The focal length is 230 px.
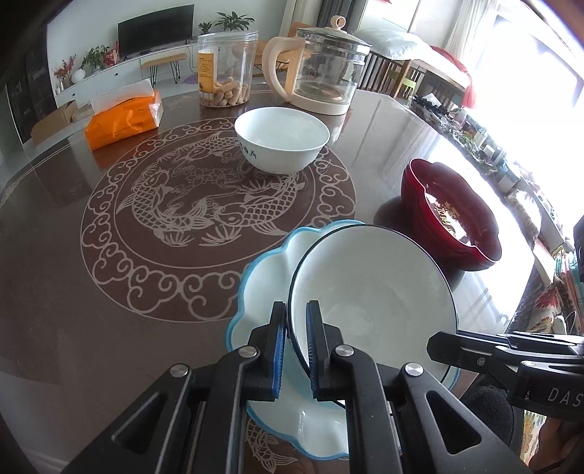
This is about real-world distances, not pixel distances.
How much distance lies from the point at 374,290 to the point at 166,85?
2576 mm

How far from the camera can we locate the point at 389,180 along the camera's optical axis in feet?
1.028

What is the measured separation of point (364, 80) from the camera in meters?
1.773

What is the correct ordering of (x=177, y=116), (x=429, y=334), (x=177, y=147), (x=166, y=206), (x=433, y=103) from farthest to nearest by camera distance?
(x=433, y=103), (x=177, y=116), (x=177, y=147), (x=166, y=206), (x=429, y=334)

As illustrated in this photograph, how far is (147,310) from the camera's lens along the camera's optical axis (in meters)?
0.161

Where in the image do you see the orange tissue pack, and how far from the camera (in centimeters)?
[124, 120], 24.9 centimeters

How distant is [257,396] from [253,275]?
0.283 feet

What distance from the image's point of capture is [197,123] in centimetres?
31.6

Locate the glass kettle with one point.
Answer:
[321, 69]

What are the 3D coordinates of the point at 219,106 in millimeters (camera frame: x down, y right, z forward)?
(-276, -144, 347)

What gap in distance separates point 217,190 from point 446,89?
340.6cm

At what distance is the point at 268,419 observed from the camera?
9.9 cm

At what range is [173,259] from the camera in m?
0.190

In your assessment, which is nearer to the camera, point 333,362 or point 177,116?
point 333,362

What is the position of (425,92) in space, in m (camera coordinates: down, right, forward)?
(-2.273, 1.862, 2.215)

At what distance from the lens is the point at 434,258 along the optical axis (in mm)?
241

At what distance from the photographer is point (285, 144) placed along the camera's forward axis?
0.899 ft

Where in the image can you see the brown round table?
[73,277]

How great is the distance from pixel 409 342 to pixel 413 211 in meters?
0.159

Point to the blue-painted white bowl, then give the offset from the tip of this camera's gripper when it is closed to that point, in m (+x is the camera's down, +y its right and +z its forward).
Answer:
[281,142], offset (-0.178, -0.018, 0.143)

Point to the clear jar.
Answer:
(226, 69)

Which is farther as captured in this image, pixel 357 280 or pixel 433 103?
pixel 433 103
